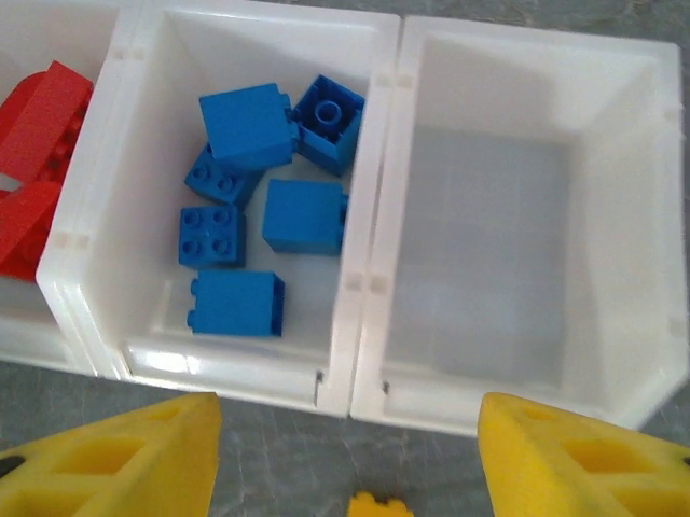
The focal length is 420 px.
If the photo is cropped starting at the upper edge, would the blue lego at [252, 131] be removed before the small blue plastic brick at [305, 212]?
Yes

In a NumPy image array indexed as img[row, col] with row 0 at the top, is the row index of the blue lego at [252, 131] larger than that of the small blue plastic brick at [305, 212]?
No

